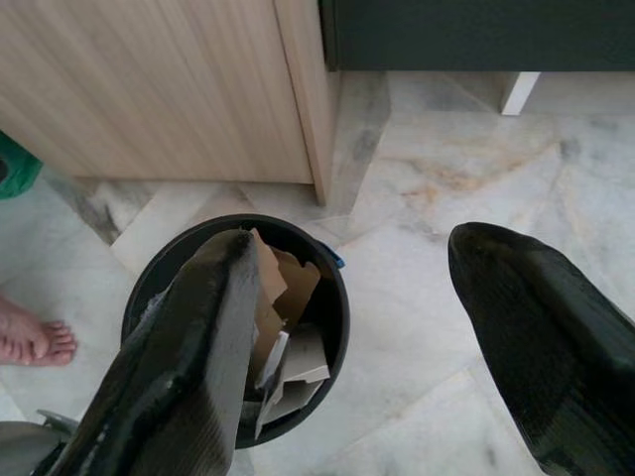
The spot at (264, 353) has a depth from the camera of 555 millimetres.
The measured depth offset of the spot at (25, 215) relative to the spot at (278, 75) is 435 millimetres.
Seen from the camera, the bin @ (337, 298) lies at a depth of 522 millimetres.
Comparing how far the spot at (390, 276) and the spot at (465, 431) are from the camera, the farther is the spot at (390, 276).
